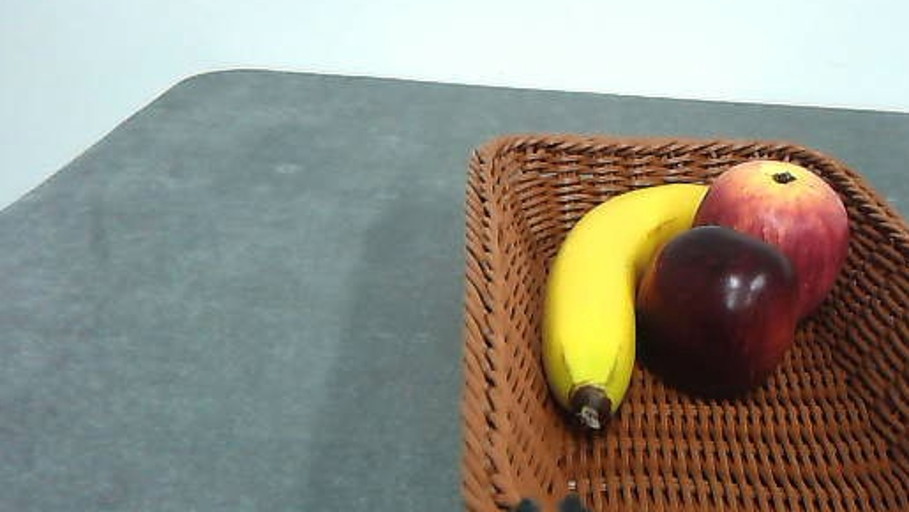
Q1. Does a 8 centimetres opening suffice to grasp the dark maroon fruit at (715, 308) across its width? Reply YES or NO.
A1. YES.

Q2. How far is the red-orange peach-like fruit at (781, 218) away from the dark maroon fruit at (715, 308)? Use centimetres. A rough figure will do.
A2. In the real scene, the red-orange peach-like fruit at (781, 218) and the dark maroon fruit at (715, 308) are separated by 6 centimetres, point to point.

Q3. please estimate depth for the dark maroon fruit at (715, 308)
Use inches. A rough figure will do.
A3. The estimated depth of the dark maroon fruit at (715, 308) from the camera is 12 inches.

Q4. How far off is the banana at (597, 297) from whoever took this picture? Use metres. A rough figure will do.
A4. The banana at (597, 297) sits 0.31 metres from the camera.

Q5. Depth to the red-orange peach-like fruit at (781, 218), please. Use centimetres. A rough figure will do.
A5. Looking through the camera, the red-orange peach-like fruit at (781, 218) is about 34 centimetres away.

